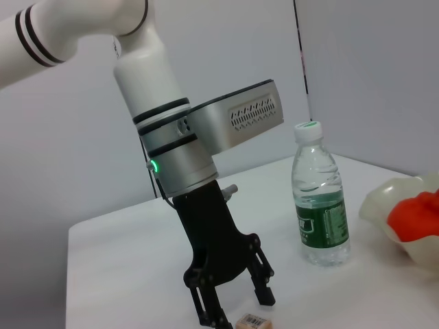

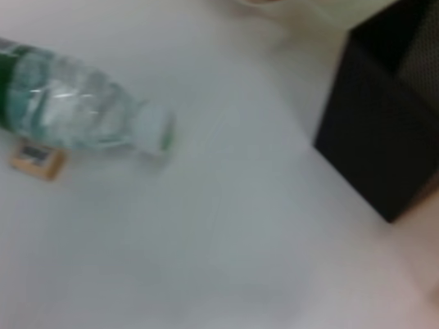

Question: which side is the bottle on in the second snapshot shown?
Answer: left

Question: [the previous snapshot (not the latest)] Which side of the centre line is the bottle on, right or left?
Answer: right

